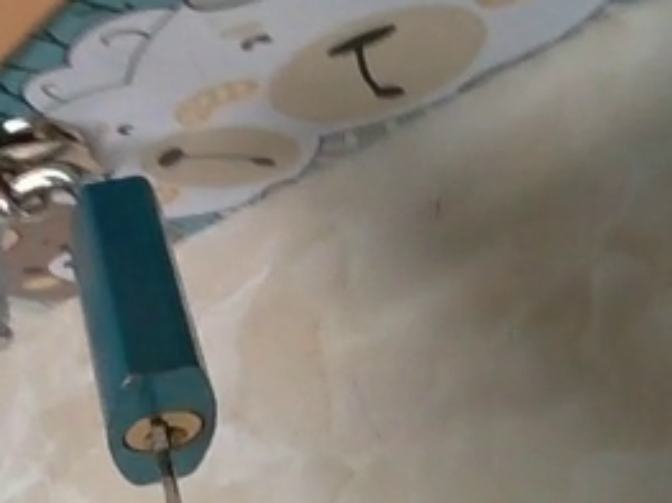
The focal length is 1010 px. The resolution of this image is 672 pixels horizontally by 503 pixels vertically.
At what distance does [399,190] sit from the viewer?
0.139 meters

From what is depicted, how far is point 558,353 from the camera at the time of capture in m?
0.117

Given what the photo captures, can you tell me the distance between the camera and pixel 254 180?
0.151 metres

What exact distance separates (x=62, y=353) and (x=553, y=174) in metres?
0.120

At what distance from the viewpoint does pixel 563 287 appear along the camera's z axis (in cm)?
11.8

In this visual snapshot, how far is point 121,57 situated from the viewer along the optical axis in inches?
4.35

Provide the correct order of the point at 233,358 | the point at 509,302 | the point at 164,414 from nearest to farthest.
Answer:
the point at 164,414 < the point at 509,302 < the point at 233,358

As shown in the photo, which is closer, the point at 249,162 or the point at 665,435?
the point at 665,435

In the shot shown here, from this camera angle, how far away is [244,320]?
160mm

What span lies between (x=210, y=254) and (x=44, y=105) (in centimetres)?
5.6

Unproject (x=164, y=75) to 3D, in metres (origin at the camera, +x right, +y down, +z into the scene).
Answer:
(-0.020, -0.021, 0.116)

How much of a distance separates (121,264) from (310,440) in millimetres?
55

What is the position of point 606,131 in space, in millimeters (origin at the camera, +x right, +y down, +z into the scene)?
(30, -13, 116)

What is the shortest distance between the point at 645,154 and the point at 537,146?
0.55 inches

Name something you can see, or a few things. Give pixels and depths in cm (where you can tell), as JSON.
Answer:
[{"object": "tiny blue-teal padlock", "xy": [136, 325], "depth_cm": 9.7}, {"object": "thin metal key", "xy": [177, 499]}]

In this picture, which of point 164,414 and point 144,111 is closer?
point 164,414

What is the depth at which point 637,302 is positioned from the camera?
0.111 m

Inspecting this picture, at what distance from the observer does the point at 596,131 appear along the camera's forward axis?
4.61 inches
